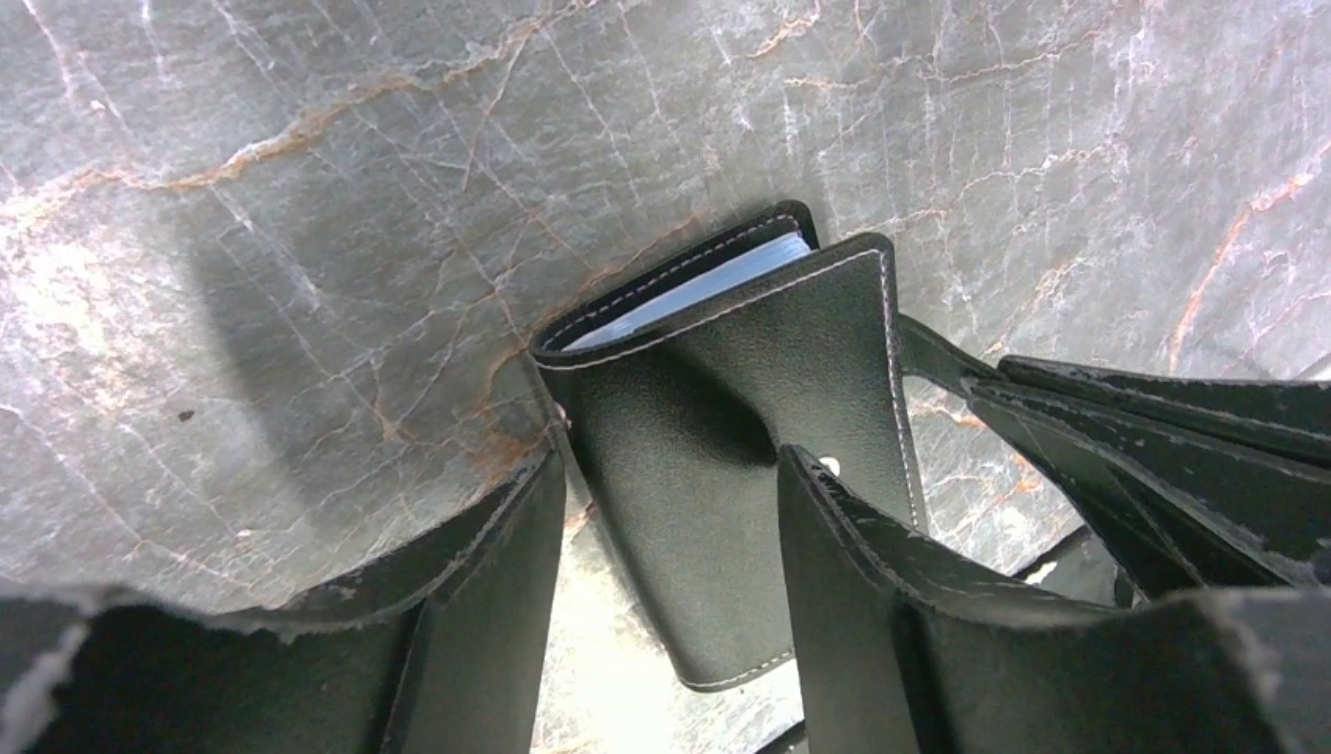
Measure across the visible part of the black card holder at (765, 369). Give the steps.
Actual span ≈ 7.4 cm
Edge pixels: (605, 520), (902, 373)
Apparent span = √((902 − 605)² + (520 − 373)²) = 331 px
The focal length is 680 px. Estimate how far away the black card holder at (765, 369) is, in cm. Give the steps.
Depth = focal length × actual span ÷ apparent span = 680 × 7.4 ÷ 331 = 15.2 cm
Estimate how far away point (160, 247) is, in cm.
10.6
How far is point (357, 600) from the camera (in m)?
0.07
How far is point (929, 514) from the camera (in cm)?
23.2
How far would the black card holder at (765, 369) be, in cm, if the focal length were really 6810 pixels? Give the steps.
Depth = focal length × actual span ÷ apparent span = 6810 × 7.4 ÷ 331 = 152.2 cm
